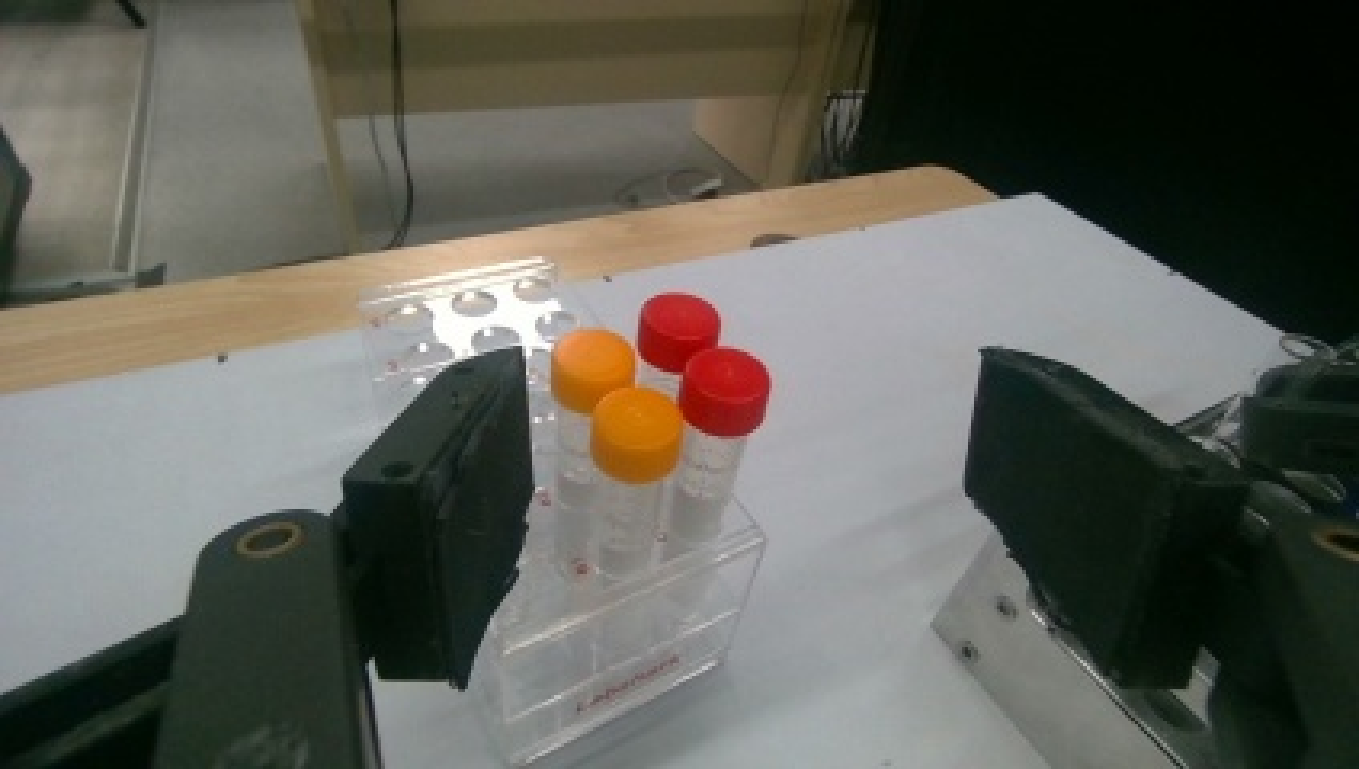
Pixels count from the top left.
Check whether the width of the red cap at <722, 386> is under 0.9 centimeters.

nope

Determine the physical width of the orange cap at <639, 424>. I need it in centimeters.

2.0

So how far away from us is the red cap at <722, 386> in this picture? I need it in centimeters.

15.8

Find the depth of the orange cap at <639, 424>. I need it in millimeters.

153

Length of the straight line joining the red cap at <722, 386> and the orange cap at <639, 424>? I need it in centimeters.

2.1

